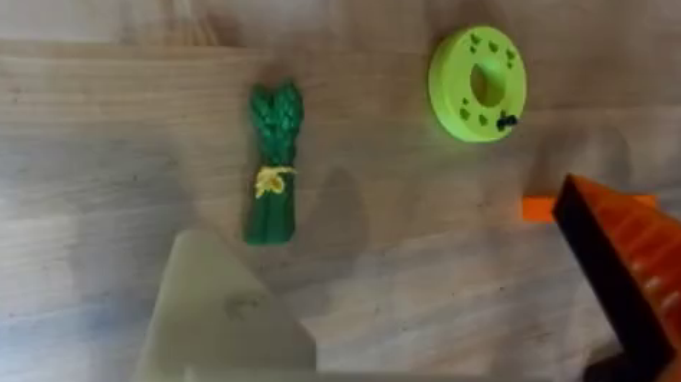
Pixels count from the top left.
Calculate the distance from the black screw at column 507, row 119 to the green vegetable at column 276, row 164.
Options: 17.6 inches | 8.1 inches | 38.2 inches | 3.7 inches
8.1 inches
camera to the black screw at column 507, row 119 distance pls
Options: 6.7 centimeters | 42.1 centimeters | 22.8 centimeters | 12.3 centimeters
42.1 centimeters
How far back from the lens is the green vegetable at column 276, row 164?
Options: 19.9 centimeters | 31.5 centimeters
31.5 centimeters
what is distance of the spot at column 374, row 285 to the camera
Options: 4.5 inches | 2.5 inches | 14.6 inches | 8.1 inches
14.6 inches
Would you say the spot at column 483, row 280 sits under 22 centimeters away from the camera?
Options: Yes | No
No
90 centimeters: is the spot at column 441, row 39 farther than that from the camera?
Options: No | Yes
No
